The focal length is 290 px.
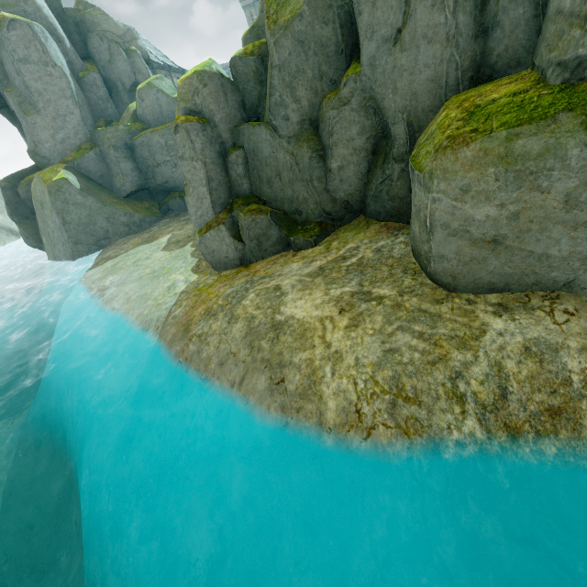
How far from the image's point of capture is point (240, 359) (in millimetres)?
6430

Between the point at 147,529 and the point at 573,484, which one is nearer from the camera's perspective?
the point at 573,484

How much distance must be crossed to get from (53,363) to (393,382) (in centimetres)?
1499

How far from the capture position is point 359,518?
14.8 ft

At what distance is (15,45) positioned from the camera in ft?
61.6

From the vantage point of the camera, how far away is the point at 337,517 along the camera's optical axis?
4.66m

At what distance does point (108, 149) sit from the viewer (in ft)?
70.0

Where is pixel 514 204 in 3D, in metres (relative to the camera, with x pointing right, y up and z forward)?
(3.04, 1.23, 4.04)

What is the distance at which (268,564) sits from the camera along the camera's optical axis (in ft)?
16.1

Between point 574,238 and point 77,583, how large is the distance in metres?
15.1

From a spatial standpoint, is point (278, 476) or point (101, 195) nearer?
point (278, 476)

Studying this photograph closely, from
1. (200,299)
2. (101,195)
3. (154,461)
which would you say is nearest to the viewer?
(154,461)

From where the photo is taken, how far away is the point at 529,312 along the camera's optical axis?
4.56 m

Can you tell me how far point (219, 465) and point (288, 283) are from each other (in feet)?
13.8

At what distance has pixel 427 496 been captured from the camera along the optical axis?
4312 millimetres

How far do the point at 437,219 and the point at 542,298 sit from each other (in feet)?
6.93

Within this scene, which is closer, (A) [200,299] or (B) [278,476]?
(B) [278,476]

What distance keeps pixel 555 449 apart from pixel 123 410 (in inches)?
364

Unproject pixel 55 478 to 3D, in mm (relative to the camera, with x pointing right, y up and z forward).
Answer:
(-9750, -7571, 12023)

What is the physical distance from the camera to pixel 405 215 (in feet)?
24.2

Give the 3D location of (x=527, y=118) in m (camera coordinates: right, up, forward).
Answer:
(3.04, 2.27, 3.81)

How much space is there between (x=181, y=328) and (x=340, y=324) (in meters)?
5.04

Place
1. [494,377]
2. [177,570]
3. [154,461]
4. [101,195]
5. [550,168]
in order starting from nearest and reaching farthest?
1. [550,168]
2. [494,377]
3. [177,570]
4. [154,461]
5. [101,195]
